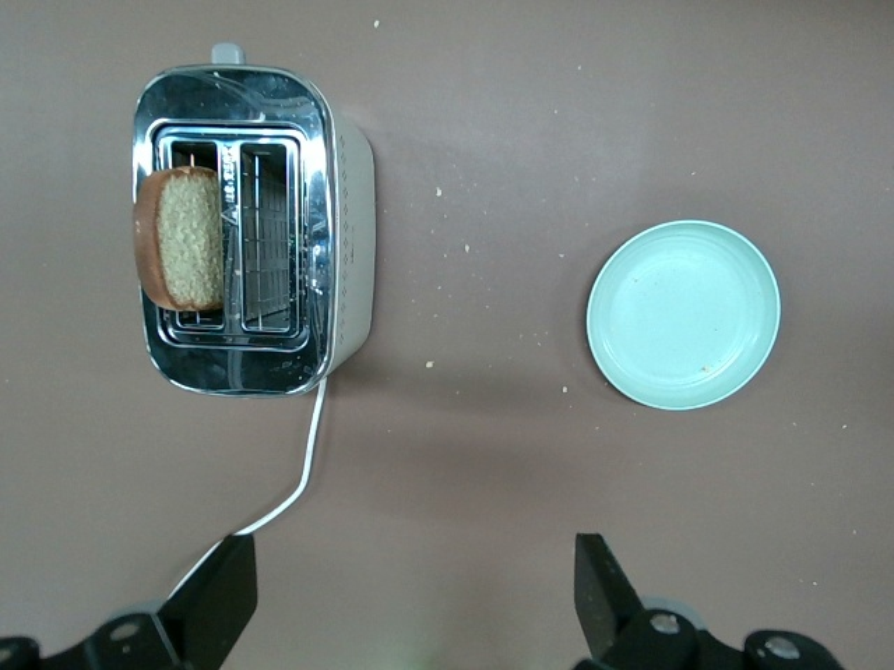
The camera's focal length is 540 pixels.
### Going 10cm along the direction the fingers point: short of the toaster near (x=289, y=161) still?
yes

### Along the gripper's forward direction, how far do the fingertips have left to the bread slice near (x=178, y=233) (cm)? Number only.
23

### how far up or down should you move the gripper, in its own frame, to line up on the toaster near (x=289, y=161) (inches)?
up 7

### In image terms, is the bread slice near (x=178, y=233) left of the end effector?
yes

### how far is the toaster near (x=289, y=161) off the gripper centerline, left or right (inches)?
left 4

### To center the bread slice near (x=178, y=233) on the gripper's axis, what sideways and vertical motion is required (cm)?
left 18, up 12

